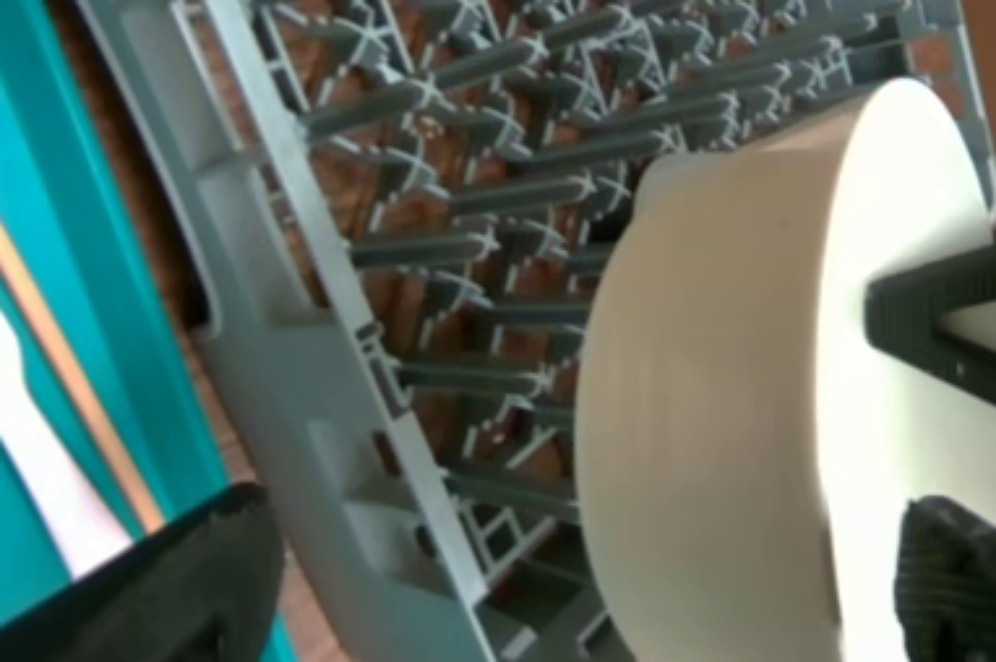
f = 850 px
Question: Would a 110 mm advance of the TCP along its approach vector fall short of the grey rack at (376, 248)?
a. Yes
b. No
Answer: a

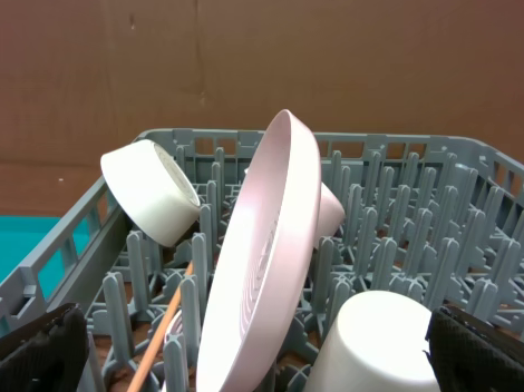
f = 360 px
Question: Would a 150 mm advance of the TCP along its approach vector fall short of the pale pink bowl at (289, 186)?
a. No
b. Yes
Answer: a

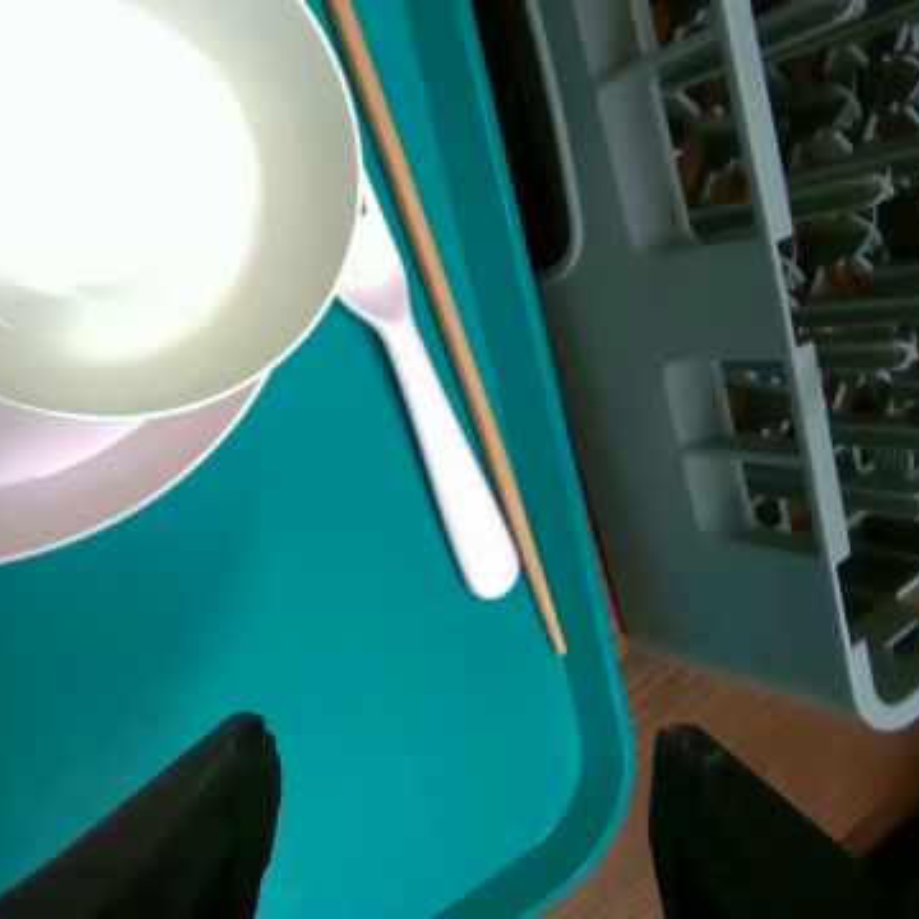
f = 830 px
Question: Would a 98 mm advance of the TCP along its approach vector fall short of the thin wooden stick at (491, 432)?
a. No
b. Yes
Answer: b

